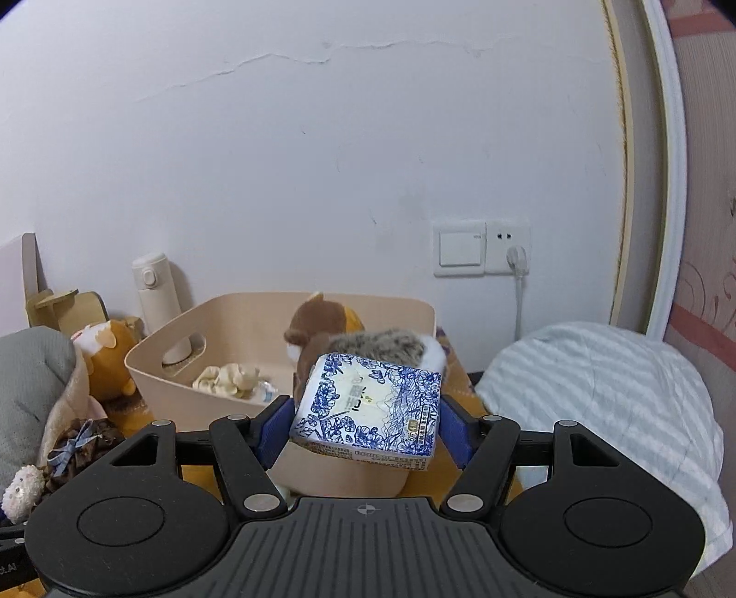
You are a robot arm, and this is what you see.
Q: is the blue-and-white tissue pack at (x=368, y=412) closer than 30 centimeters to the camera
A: Yes.
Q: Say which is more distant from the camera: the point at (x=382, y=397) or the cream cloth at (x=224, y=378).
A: The cream cloth at (x=224, y=378), I'd say.
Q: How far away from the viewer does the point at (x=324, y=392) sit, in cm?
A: About 13.4 centimeters from the camera.
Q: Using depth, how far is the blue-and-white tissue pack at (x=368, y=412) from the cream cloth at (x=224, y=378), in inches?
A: Estimated: 12.6 inches.
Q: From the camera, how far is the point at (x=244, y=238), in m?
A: It's roughly 0.518 meters from the lens.
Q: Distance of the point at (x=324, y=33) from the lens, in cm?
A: That's 40.8 centimeters.
